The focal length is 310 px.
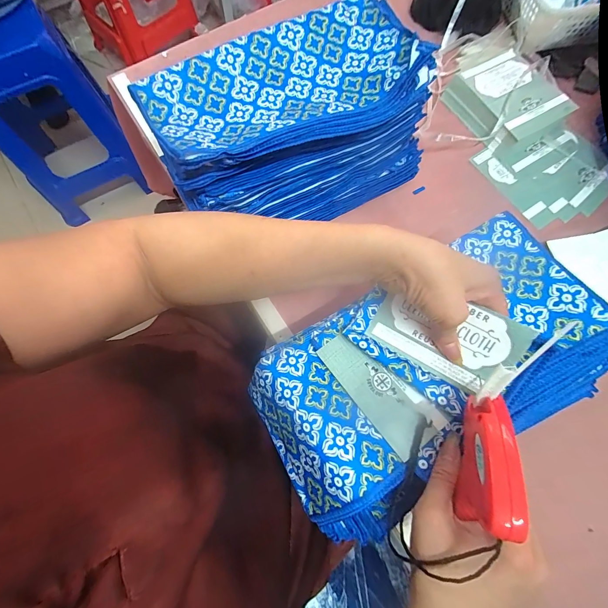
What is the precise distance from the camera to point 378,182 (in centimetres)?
43.9

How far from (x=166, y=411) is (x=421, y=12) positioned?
2.569 ft

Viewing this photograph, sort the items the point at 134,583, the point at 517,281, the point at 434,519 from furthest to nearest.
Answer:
the point at 517,281, the point at 434,519, the point at 134,583

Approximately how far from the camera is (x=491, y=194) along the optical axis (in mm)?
493

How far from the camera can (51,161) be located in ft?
4.244

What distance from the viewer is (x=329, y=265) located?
0.249 metres

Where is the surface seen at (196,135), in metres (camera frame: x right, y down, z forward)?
(-0.112, -0.174, 0.315)

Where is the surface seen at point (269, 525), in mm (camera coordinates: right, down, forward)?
(-33, 201, 284)

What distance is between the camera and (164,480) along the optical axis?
207 millimetres

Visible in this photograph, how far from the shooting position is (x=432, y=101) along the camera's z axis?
51.1 centimetres

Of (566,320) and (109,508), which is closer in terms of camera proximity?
(109,508)

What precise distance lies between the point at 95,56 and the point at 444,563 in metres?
2.143

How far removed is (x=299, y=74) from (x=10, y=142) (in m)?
1.047

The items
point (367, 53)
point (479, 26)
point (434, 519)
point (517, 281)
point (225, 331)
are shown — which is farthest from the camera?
point (479, 26)

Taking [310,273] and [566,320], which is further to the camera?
[566,320]

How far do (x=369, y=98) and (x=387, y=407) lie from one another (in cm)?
33.4

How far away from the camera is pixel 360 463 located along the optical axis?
0.260 meters

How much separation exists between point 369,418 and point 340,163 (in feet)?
0.989

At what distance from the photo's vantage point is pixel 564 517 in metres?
0.374

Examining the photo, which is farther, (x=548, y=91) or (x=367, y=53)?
(x=548, y=91)

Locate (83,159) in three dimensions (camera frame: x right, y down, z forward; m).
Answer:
(-0.981, -0.641, 1.330)

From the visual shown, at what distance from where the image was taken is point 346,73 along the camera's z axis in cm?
36.7

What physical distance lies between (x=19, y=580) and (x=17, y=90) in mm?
1140
